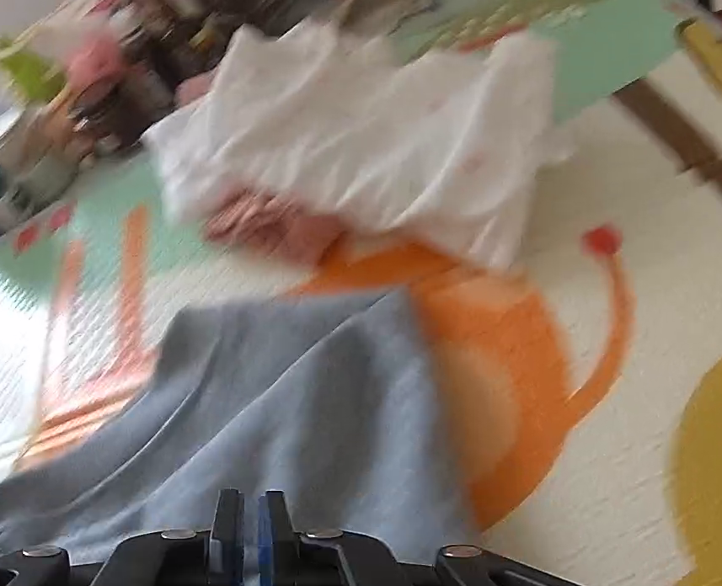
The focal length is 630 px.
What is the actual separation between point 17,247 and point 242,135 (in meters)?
0.347

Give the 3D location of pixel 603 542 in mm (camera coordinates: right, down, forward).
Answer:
(104, 99, 233)

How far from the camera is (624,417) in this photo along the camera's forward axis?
0.866ft

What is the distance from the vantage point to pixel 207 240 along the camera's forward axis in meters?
0.439

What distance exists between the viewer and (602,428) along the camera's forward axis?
0.869 feet

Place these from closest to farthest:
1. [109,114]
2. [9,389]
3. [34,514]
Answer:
[34,514] → [9,389] → [109,114]

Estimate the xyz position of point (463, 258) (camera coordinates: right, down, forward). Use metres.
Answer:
(0.057, -0.019, 0.345)

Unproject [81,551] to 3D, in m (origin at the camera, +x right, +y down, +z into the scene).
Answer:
(-0.150, 0.140, 0.298)

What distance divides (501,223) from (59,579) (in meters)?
0.287

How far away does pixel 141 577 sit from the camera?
0.075 m

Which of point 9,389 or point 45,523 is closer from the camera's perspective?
point 45,523

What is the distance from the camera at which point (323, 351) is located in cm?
30.6

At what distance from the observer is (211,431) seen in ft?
1.046

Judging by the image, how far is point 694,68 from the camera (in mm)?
398

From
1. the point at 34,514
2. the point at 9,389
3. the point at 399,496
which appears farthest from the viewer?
the point at 9,389

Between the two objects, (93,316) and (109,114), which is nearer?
(93,316)

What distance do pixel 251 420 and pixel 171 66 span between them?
17.70 inches

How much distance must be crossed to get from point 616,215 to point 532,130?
69mm

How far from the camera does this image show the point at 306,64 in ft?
1.379

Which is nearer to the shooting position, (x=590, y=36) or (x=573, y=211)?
(x=573, y=211)

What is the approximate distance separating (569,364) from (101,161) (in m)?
0.529

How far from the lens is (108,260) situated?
50.0 centimetres

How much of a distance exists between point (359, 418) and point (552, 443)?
0.295 feet
